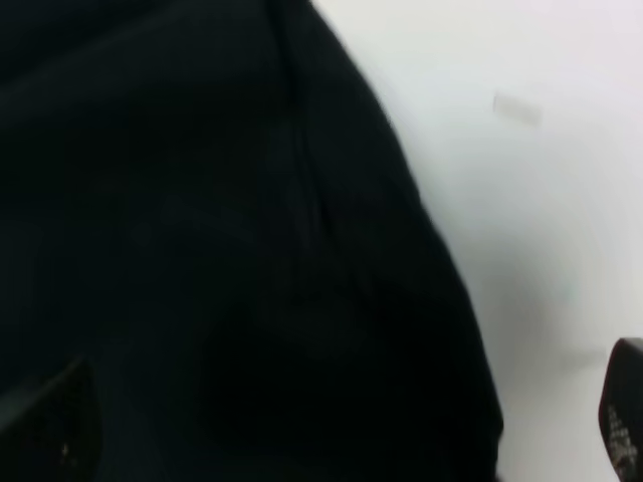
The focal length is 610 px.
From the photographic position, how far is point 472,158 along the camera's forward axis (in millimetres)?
317

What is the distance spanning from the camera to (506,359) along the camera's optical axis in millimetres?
320

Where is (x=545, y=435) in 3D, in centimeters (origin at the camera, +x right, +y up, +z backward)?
(11.9, -10.5, -32.7)

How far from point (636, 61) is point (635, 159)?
0.055 metres

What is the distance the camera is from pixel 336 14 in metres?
0.292

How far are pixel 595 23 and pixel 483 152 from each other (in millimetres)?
102

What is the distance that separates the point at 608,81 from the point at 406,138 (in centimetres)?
12.8

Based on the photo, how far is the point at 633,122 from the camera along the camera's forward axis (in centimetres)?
34.6

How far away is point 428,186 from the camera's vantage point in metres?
0.308

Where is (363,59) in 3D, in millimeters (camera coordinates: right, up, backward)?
(21, 86, -296)

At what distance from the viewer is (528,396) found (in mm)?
324

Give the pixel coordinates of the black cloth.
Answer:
(222, 231)

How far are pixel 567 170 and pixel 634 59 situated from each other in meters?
0.078

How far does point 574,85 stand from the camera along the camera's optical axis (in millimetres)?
336

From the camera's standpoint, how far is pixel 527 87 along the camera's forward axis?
0.327 m
